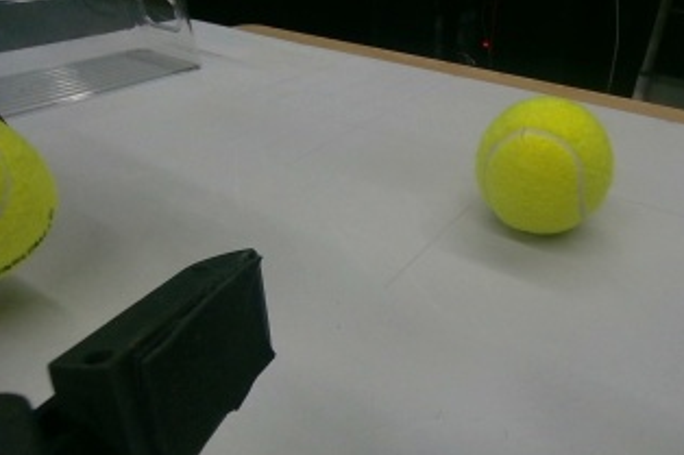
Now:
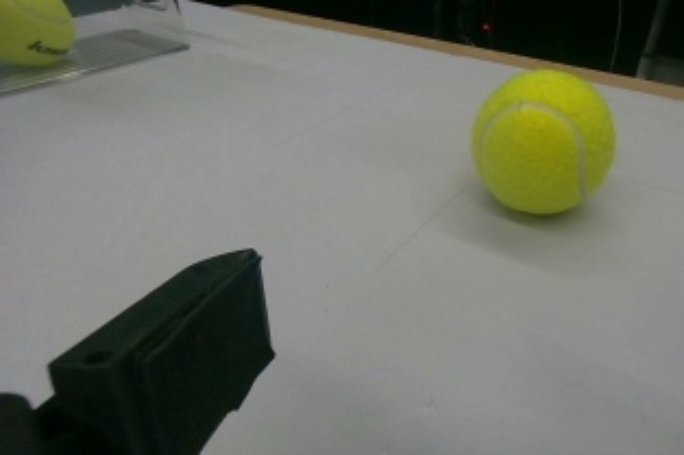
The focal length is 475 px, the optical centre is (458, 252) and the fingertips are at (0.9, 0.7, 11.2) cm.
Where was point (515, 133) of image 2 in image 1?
[518, 158]
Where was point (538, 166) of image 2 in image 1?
[540, 189]
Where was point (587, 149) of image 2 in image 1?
[586, 173]
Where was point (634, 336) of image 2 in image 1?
[633, 353]
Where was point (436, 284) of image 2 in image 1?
[442, 301]
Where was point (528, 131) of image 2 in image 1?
[530, 156]
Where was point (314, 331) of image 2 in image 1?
[323, 346]
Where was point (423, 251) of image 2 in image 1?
[429, 269]
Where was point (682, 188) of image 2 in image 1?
[679, 209]
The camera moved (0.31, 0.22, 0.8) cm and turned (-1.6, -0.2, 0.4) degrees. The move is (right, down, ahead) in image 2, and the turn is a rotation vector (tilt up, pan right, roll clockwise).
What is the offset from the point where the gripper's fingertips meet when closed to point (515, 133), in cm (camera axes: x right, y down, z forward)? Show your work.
In image 1: (518, 158)
Lens distortion: small, but the point shifts too little to triangulate reliably
Depth: about 19.8 cm
Right of the camera = (x - centre x) * depth / focal length = (515 - 458) * 19.8 / 475 = 2.4 cm
Down from the camera = (y - centre y) * depth / focal length = (133 - 252) * 19.8 / 475 = -5.0 cm
Offset = (right, down, depth) - fingertips = (2.4, -5.0, 19.8) - (0.9, 0.7, 11.2) = (1.5, -5.7, 8.6) cm
Between the fingers? no
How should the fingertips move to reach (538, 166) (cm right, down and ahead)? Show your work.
In image 1: (540, 189)
Lens distortion: small
Corrected for the turn = (540, 189) rotated by (1.6, 0.2, -0.4) degrees = (542, 175)
Parallax in y = 175 - 166 = 9 px, too small to triangulate
Depth: about 20.1 cm
Right of the camera = (x - centre x) * depth / focal length = (538 - 458) * 20.1 / 475 = 3.4 cm
Down from the camera = (y - centre y) * depth / focal length = (166 - 252) * 20.1 / 475 = -3.6 cm
Offset = (right, down, depth) - fingertips = (3.4, -3.6, 20.1) - (0.9, 0.7, 11.2) = (2.5, -4.3, 8.9) cm
Between the fingers? no
